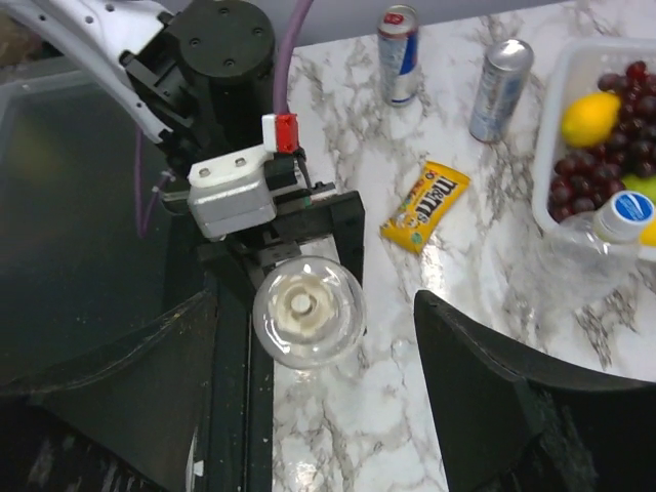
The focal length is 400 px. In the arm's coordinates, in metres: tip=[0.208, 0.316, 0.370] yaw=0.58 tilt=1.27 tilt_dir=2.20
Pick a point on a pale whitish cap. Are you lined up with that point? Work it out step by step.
Pale whitish cap: at (299, 301)
Spot straight below the gripper: (331, 324)
Offset right in the image ≈ -0.014 m
Offset up in the image ≈ 0.010 m
Image right, in the arm's axes = (cos(yaw), sin(yaw)) = (cos(0.58), sin(0.58)) = (0.836, 0.548)
Image up, in the arm's axes = (-sin(yaw), cos(yaw)) = (-0.548, 0.836)
Move = offset right × image right + offset up × image up = -0.014 × (0.836, 0.548) + 0.010 × (-0.548, 0.836) = (-0.017, 0.001) m
Target = tip + move = (0.208, 0.316) + (-0.017, 0.001) = (0.191, 0.317) m
Distance to move = √((-0.017)² + 0.001²) = 0.017 m
Lined up (within 0.02 m)? 0.017 < 0.02, so yes
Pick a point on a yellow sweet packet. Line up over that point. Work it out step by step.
Yellow sweet packet: at (425, 205)
Spot straight below the gripper: (331, 324)
Offset right in the image ≈ 0.080 m
Offset up in the image ≈ 0.209 m
Image right, in the arm's axes = (cos(yaw), sin(yaw)) = (cos(0.58), sin(0.58)) = (0.836, 0.548)
Image up, in the arm's axes = (-sin(yaw), cos(yaw)) = (-0.548, 0.836)
Move = offset right × image right + offset up × image up = 0.080 × (0.836, 0.548) + 0.209 × (-0.548, 0.836) = (-0.048, 0.219) m
Target = tip + move = (0.208, 0.316) + (-0.048, 0.219) = (0.160, 0.535) m
Distance to move = √((-0.048)² + 0.219²) = 0.224 m
Lined up already (within 0.02 m)? 0.224 ≥ 0.02, so no
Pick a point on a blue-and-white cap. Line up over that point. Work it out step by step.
Blue-and-white cap: at (625, 210)
Spot straight below the gripper: (331, 324)
Offset right in the image ≈ 0.201 m
Offset up in the image ≈ 0.095 m
Image right, in the arm's axes = (cos(yaw), sin(yaw)) = (cos(0.58), sin(0.58)) = (0.836, 0.548)
Image up, in the arm's axes = (-sin(yaw), cos(yaw)) = (-0.548, 0.836)
Move = offset right × image right + offset up × image up = 0.201 × (0.836, 0.548) + 0.095 × (-0.548, 0.836) = (0.116, 0.190) m
Target = tip + move = (0.208, 0.316) + (0.116, 0.190) = (0.324, 0.506) m
Distance to move = √(0.116² + 0.190²) = 0.223 m
Lined up already (within 0.02 m)? 0.223 ≥ 0.02, so no
